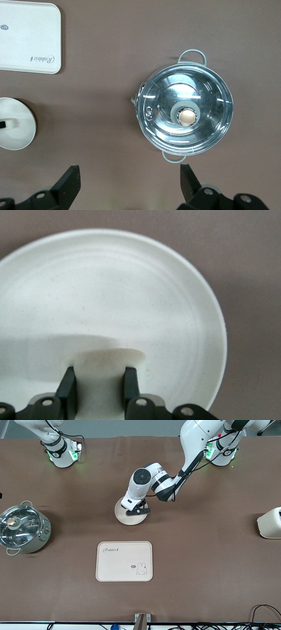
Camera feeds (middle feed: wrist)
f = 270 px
the plate at (x=88, y=291) side relative to gripper (left/right): left
the plate at (x=88, y=291) depth along approach from fingertips: 0.027 m
finger-to-small pale bun at (x=100, y=381) gap: 0.017 m
the plate at (x=88, y=291) vertical alignment error from the gripper's centerline, hand camera: 0.062 m up
